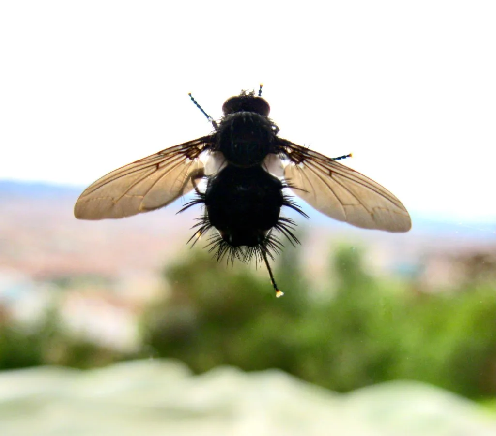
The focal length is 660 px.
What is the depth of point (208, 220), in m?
0.053
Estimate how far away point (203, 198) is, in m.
0.053
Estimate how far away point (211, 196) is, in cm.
5.3
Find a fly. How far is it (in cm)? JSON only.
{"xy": [245, 186], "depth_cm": 5.3}
